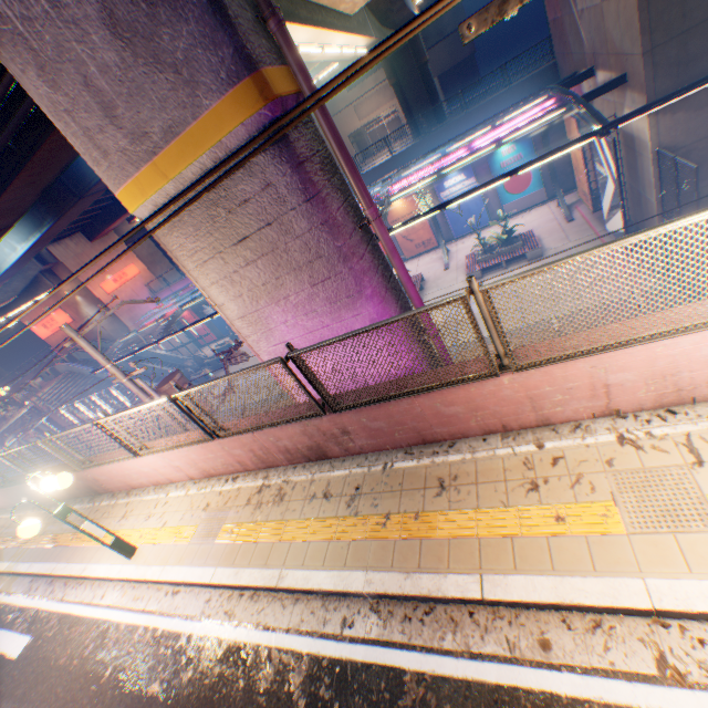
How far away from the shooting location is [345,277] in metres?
5.70

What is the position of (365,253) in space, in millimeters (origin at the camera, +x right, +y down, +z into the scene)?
(192, -1658, 5863)

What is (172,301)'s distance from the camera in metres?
26.9

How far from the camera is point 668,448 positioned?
368 cm

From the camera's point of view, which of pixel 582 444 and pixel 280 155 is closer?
pixel 582 444

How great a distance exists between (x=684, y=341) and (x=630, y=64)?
1252 cm

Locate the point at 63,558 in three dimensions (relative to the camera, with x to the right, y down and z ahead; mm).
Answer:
(-6755, 4748, 8234)

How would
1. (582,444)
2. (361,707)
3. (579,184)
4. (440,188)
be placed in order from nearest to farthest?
(361,707), (582,444), (579,184), (440,188)

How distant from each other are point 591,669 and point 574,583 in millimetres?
605

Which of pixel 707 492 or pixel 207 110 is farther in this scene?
pixel 207 110

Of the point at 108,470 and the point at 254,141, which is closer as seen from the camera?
the point at 254,141

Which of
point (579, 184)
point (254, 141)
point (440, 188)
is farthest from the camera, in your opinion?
point (440, 188)

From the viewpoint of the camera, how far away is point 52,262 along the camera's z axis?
30.0m

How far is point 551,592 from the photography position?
3.29 meters

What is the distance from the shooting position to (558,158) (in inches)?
856

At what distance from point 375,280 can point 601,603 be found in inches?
188

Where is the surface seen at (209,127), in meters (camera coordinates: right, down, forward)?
(-1.89, -2.97, 4.64)

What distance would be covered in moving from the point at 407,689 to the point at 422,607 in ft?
2.27

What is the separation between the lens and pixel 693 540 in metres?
3.07

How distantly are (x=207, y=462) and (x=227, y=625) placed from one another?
299 centimetres

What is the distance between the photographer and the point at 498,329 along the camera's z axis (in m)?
3.76

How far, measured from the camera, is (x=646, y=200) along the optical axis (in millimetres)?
12711

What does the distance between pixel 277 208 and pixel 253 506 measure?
16.4 ft
